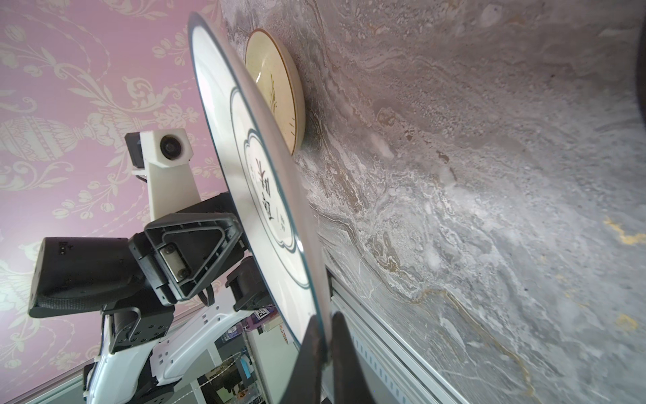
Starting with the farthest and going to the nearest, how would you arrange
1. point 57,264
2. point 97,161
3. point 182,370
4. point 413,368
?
1. point 97,161
2. point 182,370
3. point 413,368
4. point 57,264

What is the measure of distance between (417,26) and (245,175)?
0.16 metres

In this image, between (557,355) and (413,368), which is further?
(413,368)

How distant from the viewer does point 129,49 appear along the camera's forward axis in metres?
0.48

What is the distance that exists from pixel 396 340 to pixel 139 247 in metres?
0.31

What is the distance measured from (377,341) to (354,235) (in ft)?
0.54

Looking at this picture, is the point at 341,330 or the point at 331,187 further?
the point at 331,187

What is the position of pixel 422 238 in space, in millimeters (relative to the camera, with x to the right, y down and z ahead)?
(93, 37, 216)

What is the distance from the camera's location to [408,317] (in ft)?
0.88

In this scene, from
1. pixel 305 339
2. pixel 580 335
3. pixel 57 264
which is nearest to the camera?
pixel 305 339

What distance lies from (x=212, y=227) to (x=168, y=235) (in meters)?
0.04

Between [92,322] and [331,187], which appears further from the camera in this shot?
[92,322]

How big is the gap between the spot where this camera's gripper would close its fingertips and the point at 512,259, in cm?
14.5

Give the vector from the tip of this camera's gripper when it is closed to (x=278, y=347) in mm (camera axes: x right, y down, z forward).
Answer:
(-206, 580, 922)

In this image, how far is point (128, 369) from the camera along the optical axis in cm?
30.8

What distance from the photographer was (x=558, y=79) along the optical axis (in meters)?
0.12

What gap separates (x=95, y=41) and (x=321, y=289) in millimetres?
667

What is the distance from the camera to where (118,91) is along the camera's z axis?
488mm

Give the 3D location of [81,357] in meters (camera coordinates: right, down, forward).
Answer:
(-0.630, 0.387, 0.587)

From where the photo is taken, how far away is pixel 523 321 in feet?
0.53

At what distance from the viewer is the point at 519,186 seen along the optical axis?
0.14 meters

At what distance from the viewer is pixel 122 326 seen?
256 mm

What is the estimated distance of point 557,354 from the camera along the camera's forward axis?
15.1cm

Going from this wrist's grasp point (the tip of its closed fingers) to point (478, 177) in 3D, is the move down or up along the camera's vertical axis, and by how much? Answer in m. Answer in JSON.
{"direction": "up", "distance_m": 0.063}

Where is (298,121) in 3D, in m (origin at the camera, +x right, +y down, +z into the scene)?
(-0.034, -0.091, 0.291)

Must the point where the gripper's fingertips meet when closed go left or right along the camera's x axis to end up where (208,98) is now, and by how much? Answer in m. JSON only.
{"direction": "left", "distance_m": 0.069}

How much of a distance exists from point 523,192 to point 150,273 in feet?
0.92
